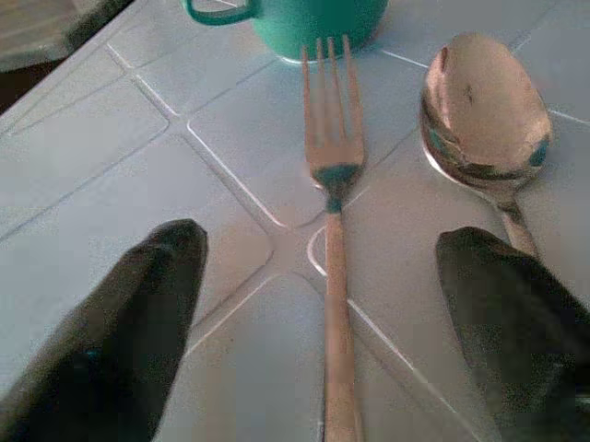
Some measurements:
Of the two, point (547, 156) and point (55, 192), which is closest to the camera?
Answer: point (547, 156)
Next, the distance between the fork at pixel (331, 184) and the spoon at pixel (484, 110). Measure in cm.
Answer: 5.5cm
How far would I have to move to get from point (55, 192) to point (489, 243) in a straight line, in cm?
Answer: 17.7cm
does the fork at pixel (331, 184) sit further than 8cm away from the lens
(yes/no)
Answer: yes
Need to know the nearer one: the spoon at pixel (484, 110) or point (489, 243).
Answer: point (489, 243)
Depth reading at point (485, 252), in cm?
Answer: 8.0cm
